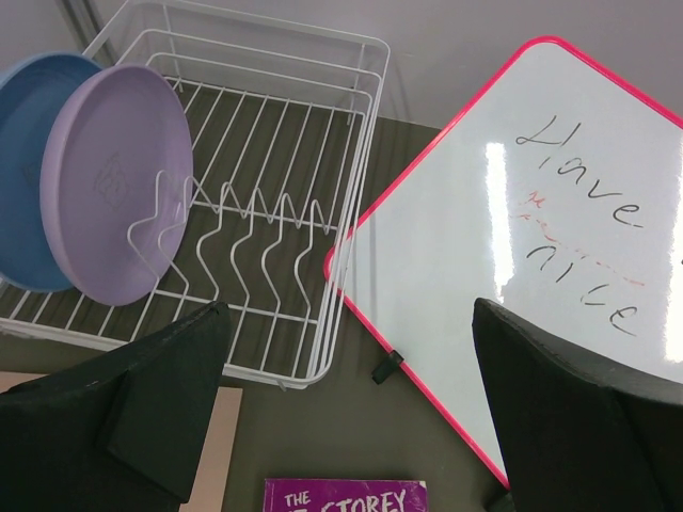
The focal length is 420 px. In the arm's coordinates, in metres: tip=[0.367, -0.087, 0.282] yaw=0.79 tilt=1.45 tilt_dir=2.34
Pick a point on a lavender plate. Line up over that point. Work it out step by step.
Lavender plate: at (112, 180)
Going straight down, the gripper lands at: (312, 438)
Gap right in the picture ~ -0.178 m
Gap up in the picture ~ 0.171 m
Picture right, in the arm's axes = (cos(yaw), sin(yaw)) = (cos(0.79), sin(0.79)) = (0.704, 0.710)
Picture up, in the arm's axes = (-sin(yaw), cos(yaw)) = (-0.710, 0.704)
Move = gap right * picture right + gap up * picture up = -0.178 * (0.704, 0.710) + 0.171 * (-0.710, 0.704) = (-0.247, -0.006) m
Target = tip + move = (0.367, -0.087) + (-0.247, -0.006) = (0.120, -0.093) m
Length of the move = sqrt((-0.247)**2 + (-0.006)**2) = 0.247 m
Lined up already (within 0.02 m)? 0.247 >= 0.02, so no
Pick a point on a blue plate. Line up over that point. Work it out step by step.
Blue plate: at (28, 170)
Going straight down, the gripper lands at: (312, 438)
Gap right in the picture ~ -0.243 m
Gap up in the picture ~ 0.173 m
Picture right, in the arm's axes = (cos(yaw), sin(yaw)) = (cos(0.79), sin(0.79)) = (0.704, 0.710)
Picture up, in the arm's axes = (-sin(yaw), cos(yaw)) = (-0.710, 0.704)
Move = gap right * picture right + gap up * picture up = -0.243 * (0.704, 0.710) + 0.173 * (-0.710, 0.704) = (-0.294, -0.051) m
Target = tip + move = (0.367, -0.087) + (-0.294, -0.051) = (0.073, -0.138) m
Length of the move = sqrt((-0.294)**2 + (-0.051)**2) = 0.298 m
Lined up already (within 0.02 m)? 0.298 >= 0.02, so no
